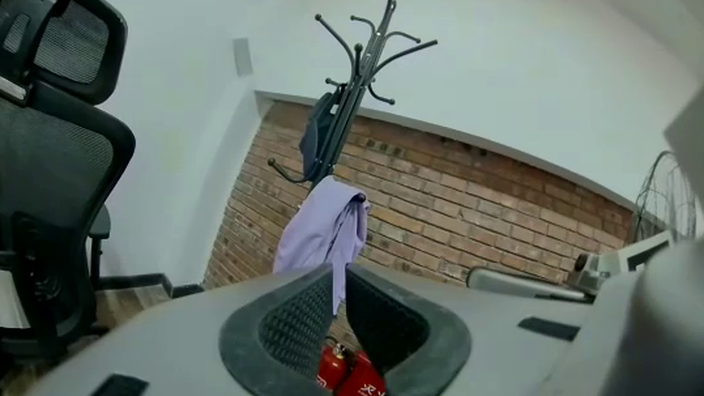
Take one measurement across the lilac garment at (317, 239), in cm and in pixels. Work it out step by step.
True span ≈ 17.0 cm
Edges: (286, 225), (356, 256)
Apparent span = √((356 - 286)² + (256 - 225)²) = 77 px
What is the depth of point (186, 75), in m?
0.814
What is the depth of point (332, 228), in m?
0.397
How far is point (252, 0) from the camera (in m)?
0.939
